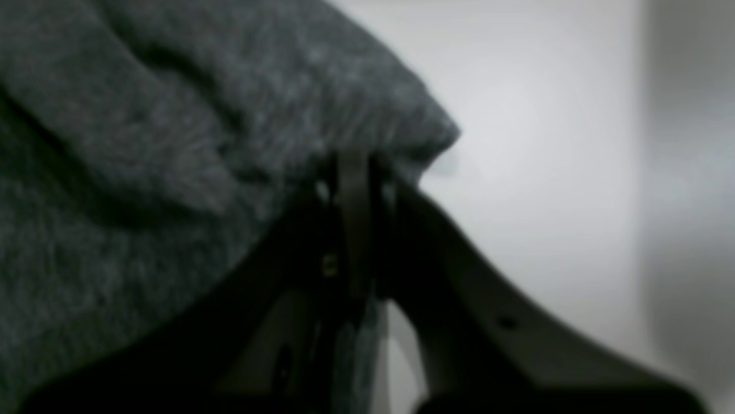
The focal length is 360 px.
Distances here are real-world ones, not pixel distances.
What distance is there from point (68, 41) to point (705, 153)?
210 millimetres

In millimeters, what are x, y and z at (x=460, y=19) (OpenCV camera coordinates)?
(32, -64, 122)

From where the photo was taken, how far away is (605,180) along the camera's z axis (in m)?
0.119

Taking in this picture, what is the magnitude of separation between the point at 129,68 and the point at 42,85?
2.5 centimetres

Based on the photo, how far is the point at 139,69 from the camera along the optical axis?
4.22 inches

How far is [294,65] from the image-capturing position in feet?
0.357

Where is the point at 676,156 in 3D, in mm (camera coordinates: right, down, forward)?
(107, -17, 123)

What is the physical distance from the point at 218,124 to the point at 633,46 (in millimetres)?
146

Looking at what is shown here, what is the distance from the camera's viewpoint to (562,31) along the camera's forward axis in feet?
0.411

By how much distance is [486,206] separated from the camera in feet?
0.373

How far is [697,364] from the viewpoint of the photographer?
11.3cm

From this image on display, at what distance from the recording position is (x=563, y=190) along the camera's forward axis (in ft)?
0.384

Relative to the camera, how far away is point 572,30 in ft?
0.413

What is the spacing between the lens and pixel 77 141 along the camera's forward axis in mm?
103

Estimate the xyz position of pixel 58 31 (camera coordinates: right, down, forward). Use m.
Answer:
(-0.092, -0.052, 0.105)

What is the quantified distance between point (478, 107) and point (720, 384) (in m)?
0.117

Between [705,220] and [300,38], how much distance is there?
14.7 centimetres
